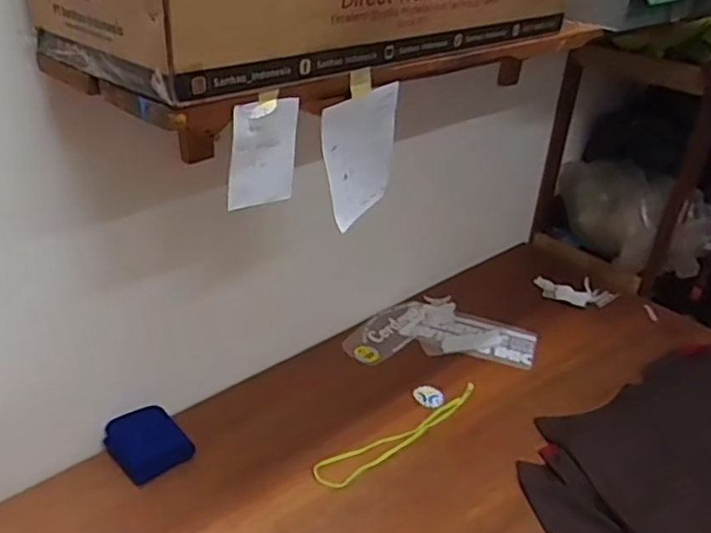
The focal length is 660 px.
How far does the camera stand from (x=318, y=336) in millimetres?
1353

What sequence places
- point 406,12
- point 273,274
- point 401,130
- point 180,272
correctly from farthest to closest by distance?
1. point 401,130
2. point 273,274
3. point 180,272
4. point 406,12

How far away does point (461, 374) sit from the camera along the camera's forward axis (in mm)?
1319

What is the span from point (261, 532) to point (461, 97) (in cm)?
96.4

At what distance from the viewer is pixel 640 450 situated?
4.161 feet

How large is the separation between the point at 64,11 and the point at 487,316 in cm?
108.0

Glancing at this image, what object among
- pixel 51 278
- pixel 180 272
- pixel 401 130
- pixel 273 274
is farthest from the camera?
pixel 401 130

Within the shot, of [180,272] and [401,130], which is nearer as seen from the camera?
[180,272]

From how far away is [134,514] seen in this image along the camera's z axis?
38.24 inches

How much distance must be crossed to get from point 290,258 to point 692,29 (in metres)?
0.952

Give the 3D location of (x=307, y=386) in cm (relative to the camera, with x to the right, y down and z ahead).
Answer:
(-9.0, 22.4, 122.5)

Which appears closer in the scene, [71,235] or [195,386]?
[71,235]

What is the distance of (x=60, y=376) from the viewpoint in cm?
103.6

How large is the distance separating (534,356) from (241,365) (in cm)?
60.1

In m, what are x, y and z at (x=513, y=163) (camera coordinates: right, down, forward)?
(0.372, -0.242, 1.579)

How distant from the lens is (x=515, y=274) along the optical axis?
1.622 m

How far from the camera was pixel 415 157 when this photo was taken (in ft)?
4.880

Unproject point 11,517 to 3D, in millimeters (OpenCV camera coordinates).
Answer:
(-517, 377, 966)

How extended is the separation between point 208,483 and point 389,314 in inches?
22.61

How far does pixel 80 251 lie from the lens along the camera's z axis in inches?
41.26

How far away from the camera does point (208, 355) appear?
3.983 ft

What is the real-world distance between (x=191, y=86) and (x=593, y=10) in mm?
686

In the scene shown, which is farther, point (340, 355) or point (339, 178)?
point (340, 355)
